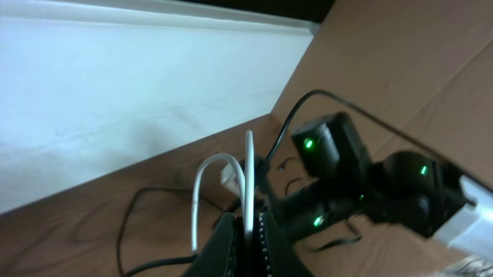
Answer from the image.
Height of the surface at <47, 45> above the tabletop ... 0.321 m
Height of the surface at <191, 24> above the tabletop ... 0.358 m
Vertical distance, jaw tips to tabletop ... 0.442 m
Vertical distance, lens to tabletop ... 0.521 m
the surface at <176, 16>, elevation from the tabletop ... 0.366 m
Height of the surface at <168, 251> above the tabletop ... 0.000 m
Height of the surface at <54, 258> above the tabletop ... 0.000 m
